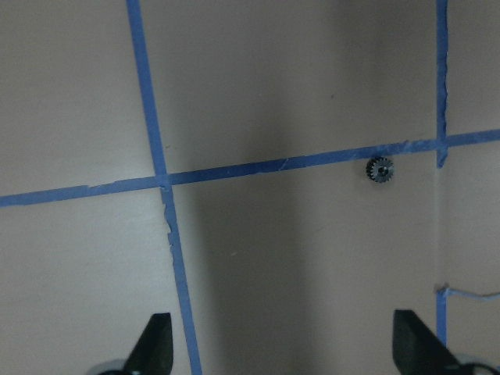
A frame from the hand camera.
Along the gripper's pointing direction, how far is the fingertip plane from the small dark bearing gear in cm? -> 15.6 centimetres
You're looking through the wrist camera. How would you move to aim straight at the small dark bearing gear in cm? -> 9.4 centimetres to the right, 5.8 centimetres up
